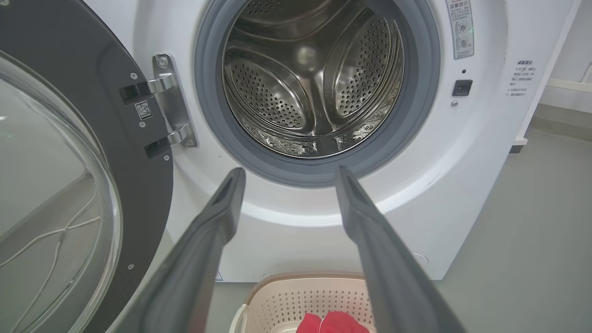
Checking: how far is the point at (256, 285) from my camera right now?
433 mm.
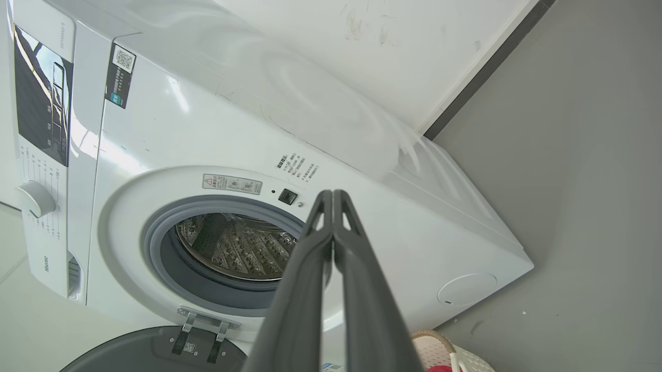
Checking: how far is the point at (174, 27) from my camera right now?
354 mm.
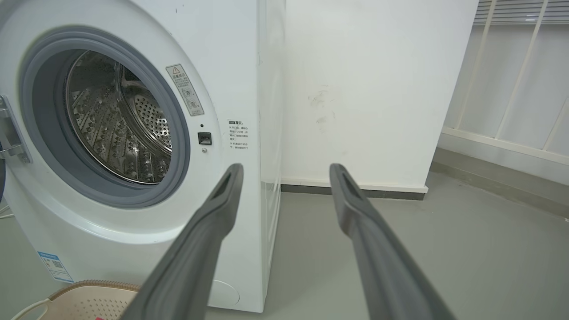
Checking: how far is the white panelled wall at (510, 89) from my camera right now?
1155 mm.
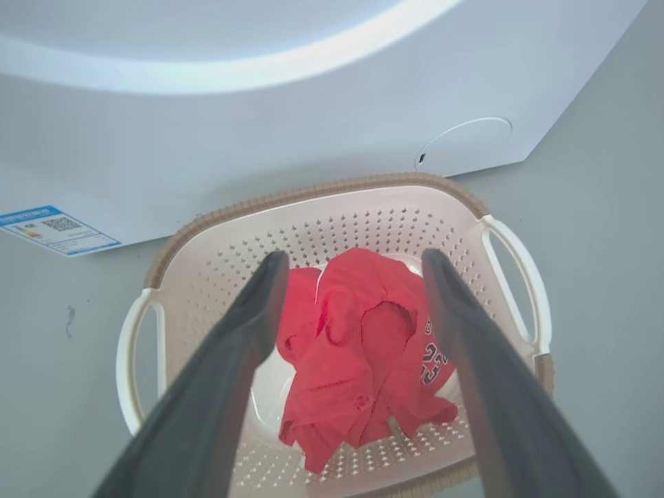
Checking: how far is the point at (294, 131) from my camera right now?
305 mm.
